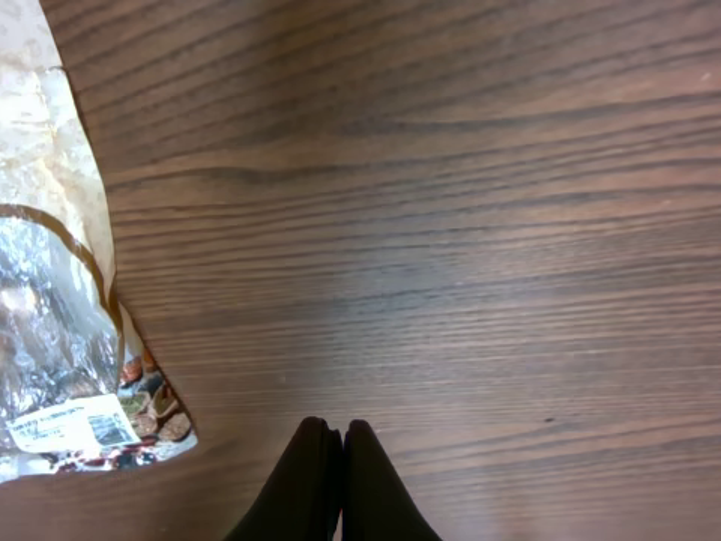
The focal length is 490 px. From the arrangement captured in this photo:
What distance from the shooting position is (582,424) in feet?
0.801

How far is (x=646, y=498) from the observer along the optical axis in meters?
0.272

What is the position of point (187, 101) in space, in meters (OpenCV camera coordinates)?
(-0.061, -0.060, 0.169)

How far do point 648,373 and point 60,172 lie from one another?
260mm

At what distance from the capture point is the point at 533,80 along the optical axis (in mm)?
158

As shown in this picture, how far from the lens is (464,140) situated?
0.170m

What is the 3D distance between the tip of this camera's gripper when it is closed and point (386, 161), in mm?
110

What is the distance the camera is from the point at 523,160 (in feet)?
0.566

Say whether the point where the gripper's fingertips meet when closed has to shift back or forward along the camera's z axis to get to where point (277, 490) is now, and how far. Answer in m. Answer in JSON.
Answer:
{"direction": "back", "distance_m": 0.030}

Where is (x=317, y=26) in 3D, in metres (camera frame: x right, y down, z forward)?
(-0.014, -0.077, 0.153)

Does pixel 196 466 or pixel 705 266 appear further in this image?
pixel 196 466

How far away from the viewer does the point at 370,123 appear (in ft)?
0.554

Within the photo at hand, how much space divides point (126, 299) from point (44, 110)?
8.8cm

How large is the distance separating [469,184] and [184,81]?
0.107 m

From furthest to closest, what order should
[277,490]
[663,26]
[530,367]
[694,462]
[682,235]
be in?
[694,462] → [530,367] → [682,235] → [663,26] → [277,490]

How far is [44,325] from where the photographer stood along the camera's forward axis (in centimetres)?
19.9

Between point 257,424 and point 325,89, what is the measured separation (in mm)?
182

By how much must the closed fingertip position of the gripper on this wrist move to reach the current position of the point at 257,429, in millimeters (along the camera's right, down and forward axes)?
(-51, 54, 172)

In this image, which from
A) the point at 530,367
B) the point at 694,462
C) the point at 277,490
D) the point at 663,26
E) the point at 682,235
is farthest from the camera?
the point at 694,462

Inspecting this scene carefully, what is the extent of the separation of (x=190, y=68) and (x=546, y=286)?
0.157m

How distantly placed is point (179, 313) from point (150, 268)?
0.086ft

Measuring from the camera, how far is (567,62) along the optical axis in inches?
6.08

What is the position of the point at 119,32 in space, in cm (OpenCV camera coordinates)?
(-8.0, -7.9, 15.8)

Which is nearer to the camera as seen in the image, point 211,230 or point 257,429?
point 211,230

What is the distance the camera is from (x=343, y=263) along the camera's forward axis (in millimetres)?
202

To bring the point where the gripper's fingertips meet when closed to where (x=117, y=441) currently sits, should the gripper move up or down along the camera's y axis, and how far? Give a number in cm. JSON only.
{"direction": "down", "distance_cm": 5.2}

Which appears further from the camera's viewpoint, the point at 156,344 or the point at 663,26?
the point at 156,344
